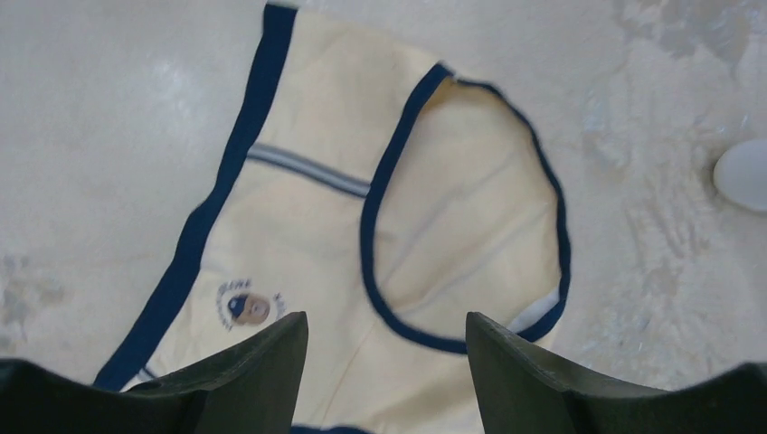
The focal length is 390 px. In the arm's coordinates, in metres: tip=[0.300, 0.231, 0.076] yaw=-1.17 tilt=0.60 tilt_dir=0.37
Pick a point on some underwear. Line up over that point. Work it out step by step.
Underwear: pixel (376, 221)
Going straight down, the gripper lands at: (381, 271)
Gap right in the picture ≈ -0.003 m
Gap up in the picture ≈ 0.028 m
Picture right, in the arm's axes = (cos(yaw), sin(yaw)) = (cos(-1.17), sin(-1.17)) = (0.390, -0.921)
Picture up, in the arm's axes = (-sin(yaw), cos(yaw)) = (0.921, 0.390)
Move = gap right * picture right + gap up * picture up = -0.003 * (0.390, -0.921) + 0.028 * (0.921, 0.390) = (0.025, 0.014) m
Target = tip + move = (0.300, 0.231) + (0.025, 0.014) = (0.325, 0.245) m
Distance to move = sqrt(0.025^2 + 0.014^2) = 0.029 m
Already lined up (within 0.02 m)? 0.029 >= 0.02, so no
